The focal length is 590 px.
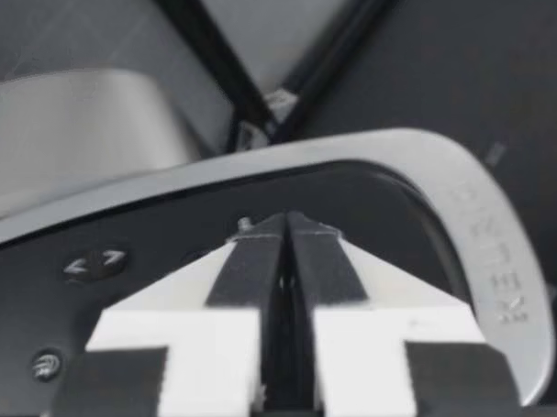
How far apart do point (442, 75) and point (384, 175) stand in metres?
0.357

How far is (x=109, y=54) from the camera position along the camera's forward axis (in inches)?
13.54

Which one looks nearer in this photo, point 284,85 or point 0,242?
point 0,242

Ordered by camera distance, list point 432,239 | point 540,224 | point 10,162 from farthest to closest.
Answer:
point 540,224, point 10,162, point 432,239

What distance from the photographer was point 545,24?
0.486 meters

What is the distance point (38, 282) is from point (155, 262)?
0.038m

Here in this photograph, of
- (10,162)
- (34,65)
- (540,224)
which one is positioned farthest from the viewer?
(540,224)

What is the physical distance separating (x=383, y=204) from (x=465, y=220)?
0.081 ft

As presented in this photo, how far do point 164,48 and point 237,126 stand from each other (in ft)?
0.326

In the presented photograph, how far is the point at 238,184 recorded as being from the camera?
18.1 cm

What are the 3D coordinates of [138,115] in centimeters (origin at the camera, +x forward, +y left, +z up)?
(22.4, 5.3, 3.5)

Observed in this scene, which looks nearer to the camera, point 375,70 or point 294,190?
point 294,190

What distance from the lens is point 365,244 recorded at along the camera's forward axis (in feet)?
0.556

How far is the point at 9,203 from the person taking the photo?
0.201 metres

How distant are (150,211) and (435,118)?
1.200ft

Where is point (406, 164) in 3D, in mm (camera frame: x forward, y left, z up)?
(179, -40, 14)

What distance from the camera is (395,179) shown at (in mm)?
177

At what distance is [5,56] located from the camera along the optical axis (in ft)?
0.974

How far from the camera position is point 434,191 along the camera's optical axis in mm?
176

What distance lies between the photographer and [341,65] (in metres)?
0.502

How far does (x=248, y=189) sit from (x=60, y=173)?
7.2cm

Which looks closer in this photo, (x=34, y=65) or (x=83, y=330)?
(x=83, y=330)

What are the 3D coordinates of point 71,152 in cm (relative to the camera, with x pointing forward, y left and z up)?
(21.1, 7.4, 2.0)
